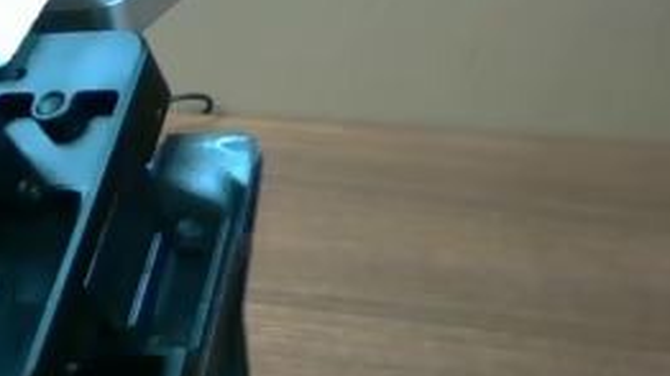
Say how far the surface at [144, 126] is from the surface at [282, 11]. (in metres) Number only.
0.48
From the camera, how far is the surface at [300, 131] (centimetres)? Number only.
61
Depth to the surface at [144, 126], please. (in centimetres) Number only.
13
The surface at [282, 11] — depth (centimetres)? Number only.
59
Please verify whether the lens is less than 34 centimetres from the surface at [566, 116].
No
